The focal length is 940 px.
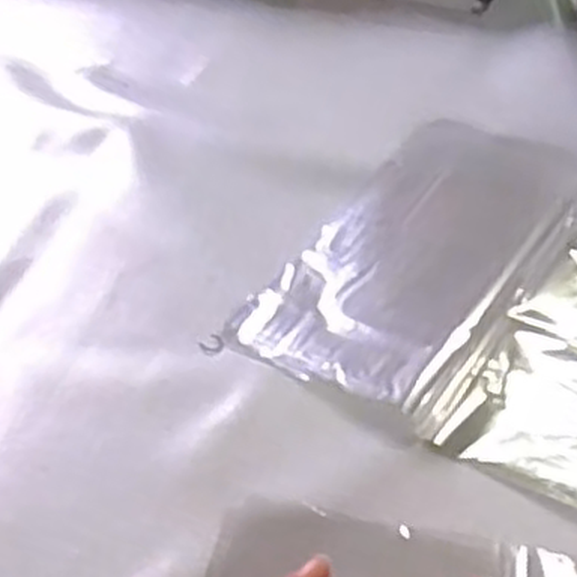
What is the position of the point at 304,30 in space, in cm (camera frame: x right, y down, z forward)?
(1.3, -22.2, 86.3)

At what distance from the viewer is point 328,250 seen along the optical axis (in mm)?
624

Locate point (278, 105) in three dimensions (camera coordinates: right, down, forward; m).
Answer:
(-0.008, -0.141, 0.766)

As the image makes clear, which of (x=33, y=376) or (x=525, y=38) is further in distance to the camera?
(x=525, y=38)

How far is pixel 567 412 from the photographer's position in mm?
533

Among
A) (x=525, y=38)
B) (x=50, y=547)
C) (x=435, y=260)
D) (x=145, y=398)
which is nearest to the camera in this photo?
(x=50, y=547)

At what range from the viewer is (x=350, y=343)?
0.565 meters

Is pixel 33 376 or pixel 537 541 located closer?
pixel 537 541

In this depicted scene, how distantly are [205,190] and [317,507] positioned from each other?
0.279 meters

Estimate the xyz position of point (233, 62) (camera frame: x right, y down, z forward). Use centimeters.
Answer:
(-4.7, -18.7, 82.2)

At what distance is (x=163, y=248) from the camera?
63.9 centimetres

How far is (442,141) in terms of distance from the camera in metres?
0.710

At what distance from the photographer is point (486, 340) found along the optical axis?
56.1 cm

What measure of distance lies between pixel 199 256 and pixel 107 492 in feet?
0.629

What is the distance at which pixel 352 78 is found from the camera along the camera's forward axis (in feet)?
2.602

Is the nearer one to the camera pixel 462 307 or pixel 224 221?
pixel 462 307

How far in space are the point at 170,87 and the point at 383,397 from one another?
0.372 m

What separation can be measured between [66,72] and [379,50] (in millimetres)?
262

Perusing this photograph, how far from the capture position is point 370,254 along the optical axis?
0.620m

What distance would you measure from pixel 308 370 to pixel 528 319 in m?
0.139

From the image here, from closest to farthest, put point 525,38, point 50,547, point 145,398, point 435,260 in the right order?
point 50,547, point 145,398, point 435,260, point 525,38

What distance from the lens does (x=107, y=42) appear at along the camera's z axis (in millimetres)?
846

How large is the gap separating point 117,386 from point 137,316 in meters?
0.058
